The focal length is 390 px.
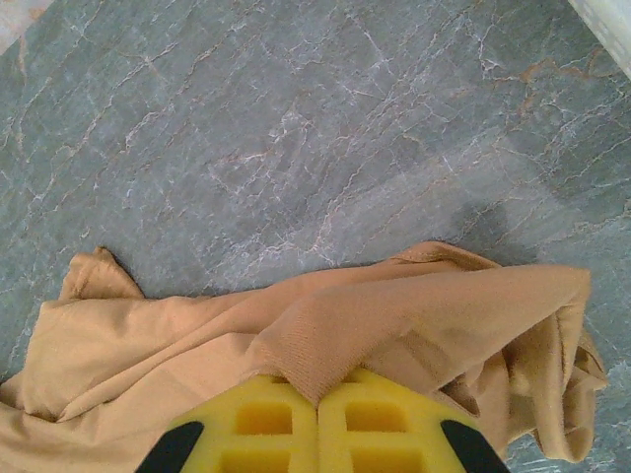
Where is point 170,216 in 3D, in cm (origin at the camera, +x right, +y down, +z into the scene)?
(-11.4, -1.3, 29.2)

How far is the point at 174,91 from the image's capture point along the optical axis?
0.288 m

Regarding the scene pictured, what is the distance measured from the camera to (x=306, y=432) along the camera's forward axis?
6.1 cm

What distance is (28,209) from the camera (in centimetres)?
35.5

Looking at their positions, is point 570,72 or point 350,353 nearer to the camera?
point 350,353

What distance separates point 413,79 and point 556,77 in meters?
0.073

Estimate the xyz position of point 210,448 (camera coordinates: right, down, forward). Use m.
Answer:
(-0.016, 0.032, 0.057)

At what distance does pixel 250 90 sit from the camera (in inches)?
10.34

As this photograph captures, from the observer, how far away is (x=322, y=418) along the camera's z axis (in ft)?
0.213

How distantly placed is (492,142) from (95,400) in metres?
0.315

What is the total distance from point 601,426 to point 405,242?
134mm

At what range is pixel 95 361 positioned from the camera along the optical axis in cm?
27.5

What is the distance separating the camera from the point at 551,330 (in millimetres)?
151

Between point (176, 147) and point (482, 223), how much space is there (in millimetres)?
219

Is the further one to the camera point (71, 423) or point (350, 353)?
point (71, 423)

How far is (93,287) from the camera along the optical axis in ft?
1.009

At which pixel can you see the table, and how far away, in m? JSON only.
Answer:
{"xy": [297, 129], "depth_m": 0.251}

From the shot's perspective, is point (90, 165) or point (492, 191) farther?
point (90, 165)
